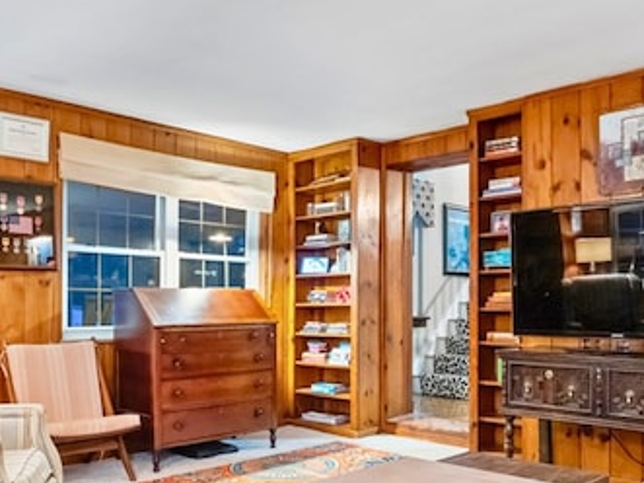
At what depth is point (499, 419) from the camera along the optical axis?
14.2ft

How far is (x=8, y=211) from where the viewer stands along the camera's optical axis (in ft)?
13.6

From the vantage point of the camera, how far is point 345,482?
2274mm

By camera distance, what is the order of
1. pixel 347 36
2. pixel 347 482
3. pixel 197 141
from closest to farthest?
pixel 347 482 < pixel 347 36 < pixel 197 141

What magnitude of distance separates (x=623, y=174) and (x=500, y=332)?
4.61ft

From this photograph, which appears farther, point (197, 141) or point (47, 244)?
point (197, 141)

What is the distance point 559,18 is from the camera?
3.09 m

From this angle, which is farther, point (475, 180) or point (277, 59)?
point (475, 180)

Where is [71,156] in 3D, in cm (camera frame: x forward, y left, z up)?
(444, 162, 53)

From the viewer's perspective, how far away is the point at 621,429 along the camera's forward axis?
338 centimetres

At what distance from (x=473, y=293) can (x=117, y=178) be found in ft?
8.38

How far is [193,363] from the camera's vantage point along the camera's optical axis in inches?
171

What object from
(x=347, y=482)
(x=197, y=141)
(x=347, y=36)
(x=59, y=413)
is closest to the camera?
(x=347, y=482)

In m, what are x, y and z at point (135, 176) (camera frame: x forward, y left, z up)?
(4.78, 1.30, 0.44)

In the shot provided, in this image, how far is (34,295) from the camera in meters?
4.25

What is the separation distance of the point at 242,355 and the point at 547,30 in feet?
9.15

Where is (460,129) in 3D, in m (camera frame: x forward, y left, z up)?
(5.03, -1.03, 0.82)

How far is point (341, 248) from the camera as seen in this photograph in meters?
5.54

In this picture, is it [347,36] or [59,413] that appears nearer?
[347,36]

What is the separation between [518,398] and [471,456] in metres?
0.91

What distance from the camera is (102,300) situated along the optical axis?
186 inches

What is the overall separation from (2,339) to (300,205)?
8.77 ft

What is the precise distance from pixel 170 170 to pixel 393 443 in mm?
2628
